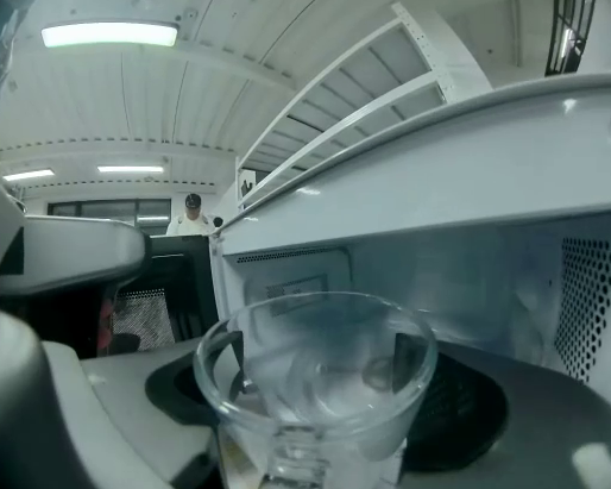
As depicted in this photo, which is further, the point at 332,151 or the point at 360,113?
the point at 332,151

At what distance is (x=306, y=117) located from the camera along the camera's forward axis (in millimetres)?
1165

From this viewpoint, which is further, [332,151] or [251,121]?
[251,121]

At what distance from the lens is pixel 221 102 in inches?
75.02

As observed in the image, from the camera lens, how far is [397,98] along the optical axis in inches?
19.78

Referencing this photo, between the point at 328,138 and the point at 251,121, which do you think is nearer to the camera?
the point at 328,138

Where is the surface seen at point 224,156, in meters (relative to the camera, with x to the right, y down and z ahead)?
(-1.542, -1.643, 3.074)

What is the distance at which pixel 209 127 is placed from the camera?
236.0 centimetres

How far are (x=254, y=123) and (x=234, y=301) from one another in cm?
299.9

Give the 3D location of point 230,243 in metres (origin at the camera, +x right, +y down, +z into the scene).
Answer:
(-0.080, -0.001, 0.184)

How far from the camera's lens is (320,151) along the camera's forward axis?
95.9 centimetres

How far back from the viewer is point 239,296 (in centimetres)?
22.2

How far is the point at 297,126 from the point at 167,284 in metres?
1.448

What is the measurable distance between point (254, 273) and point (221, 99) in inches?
105.25

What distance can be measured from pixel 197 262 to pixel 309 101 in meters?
1.258

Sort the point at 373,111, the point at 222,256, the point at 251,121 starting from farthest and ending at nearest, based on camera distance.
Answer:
1. the point at 251,121
2. the point at 373,111
3. the point at 222,256

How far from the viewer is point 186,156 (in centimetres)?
270.1

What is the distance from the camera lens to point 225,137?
2676 mm

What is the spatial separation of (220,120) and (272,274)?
9.773 feet

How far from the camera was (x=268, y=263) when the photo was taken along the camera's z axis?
0.257 metres

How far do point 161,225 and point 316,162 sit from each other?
4799 millimetres

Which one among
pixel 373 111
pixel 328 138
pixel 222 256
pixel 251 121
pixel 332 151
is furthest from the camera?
pixel 251 121

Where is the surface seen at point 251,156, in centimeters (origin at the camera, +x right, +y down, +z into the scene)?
(-53.2, -84.9, 162.7)
